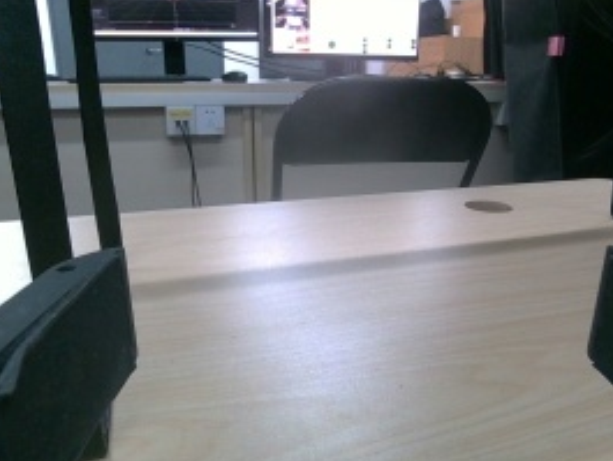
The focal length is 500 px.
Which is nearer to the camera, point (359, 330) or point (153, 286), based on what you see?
point (359, 330)

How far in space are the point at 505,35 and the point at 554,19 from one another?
15.6 centimetres

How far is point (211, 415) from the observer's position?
210mm

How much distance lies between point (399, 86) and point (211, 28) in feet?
3.569

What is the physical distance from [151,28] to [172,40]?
76 mm

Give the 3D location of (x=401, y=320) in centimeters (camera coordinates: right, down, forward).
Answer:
(5.5, 5.2, 28.9)

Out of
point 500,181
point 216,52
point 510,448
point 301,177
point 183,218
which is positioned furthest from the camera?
point 216,52

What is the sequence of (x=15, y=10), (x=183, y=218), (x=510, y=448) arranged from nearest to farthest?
(x=15, y=10) → (x=510, y=448) → (x=183, y=218)

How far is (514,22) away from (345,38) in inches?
23.96

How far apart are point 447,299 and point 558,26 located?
134.6cm

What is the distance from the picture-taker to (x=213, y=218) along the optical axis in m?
0.489

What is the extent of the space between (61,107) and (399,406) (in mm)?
1415

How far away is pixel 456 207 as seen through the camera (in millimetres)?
531

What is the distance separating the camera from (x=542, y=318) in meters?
0.290

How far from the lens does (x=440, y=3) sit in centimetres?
202.3

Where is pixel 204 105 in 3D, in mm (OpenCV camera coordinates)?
(-299, -366, 1480)

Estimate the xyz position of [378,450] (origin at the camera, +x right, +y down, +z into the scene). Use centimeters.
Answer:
(2.7, 8.4, 18.9)

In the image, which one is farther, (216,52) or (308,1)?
(216,52)

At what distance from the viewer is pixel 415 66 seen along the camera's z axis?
2149 mm

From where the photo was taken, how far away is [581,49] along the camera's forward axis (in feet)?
4.574

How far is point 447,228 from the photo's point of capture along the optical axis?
18.08 inches

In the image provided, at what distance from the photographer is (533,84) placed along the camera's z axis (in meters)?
1.433

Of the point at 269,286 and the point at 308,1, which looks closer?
the point at 269,286
